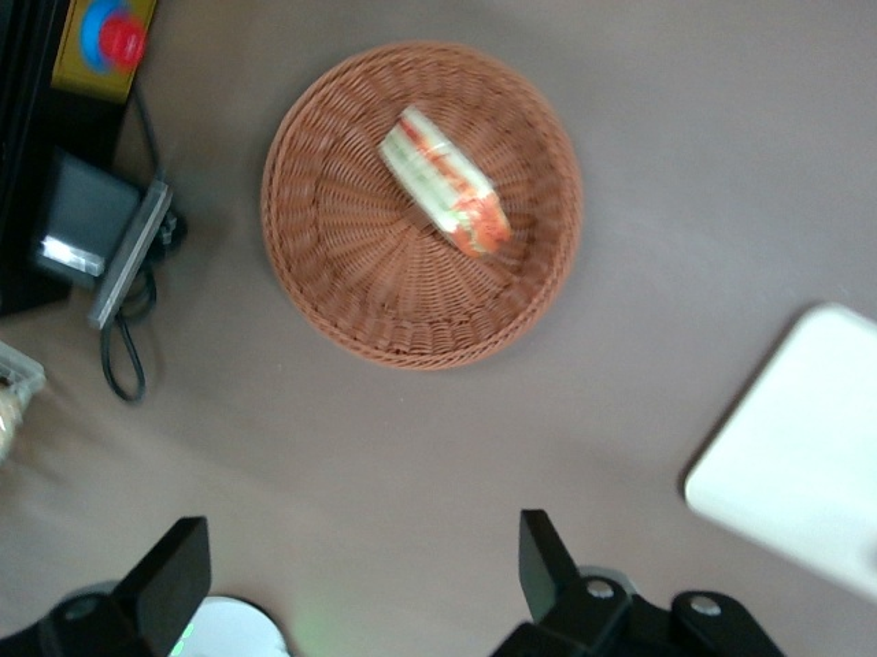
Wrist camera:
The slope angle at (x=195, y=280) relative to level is 0°.
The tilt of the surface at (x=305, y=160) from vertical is 34°.
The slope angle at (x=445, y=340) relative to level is 57°.
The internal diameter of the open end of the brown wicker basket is 10.8 inches.
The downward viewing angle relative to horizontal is 75°.
